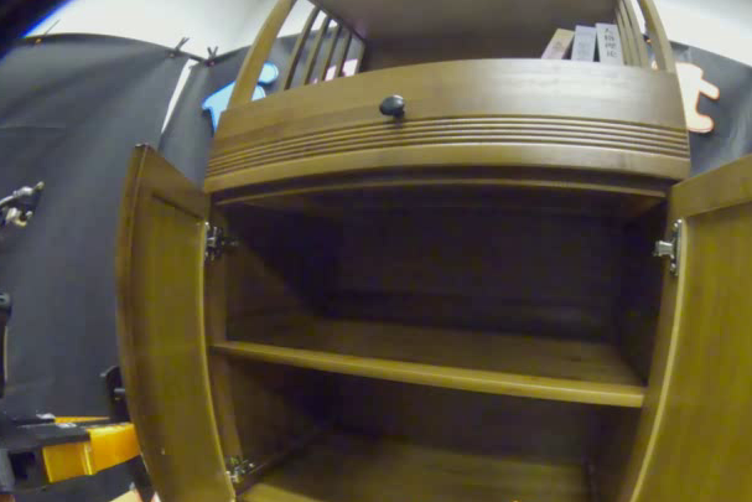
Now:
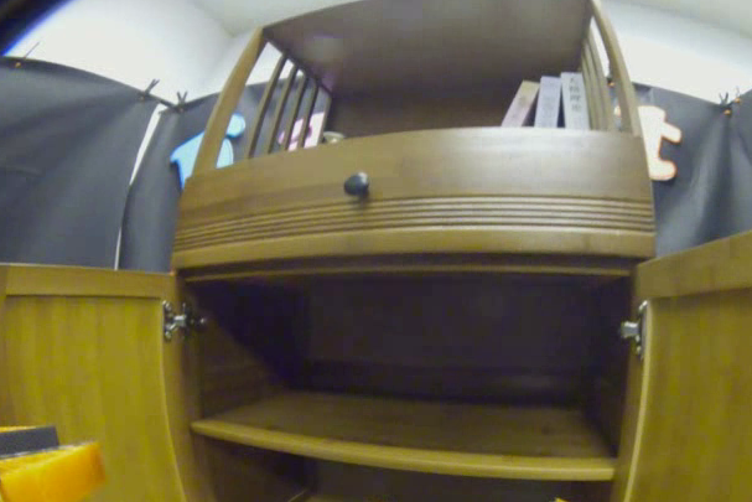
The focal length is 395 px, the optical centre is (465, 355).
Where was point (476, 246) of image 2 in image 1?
[511, 161]
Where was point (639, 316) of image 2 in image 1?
[674, 235]
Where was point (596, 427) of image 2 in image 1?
[625, 359]
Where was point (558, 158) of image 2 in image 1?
[593, 86]
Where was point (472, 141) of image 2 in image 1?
[507, 70]
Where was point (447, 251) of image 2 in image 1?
[483, 165]
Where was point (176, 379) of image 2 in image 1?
[204, 302]
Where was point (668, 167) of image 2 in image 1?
[705, 121]
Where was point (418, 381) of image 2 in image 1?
[448, 311]
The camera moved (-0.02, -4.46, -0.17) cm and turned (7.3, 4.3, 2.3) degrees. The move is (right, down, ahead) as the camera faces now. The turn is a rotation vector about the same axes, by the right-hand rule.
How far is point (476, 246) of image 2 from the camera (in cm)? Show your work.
Same point in image 1: (511, 161)
Lens distortion: too large to triangulate
Depth ≈ 32.8 cm
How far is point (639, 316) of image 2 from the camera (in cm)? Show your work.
Same point in image 1: (674, 235)
Lens distortion: too large to triangulate
Depth ≈ 31.1 cm
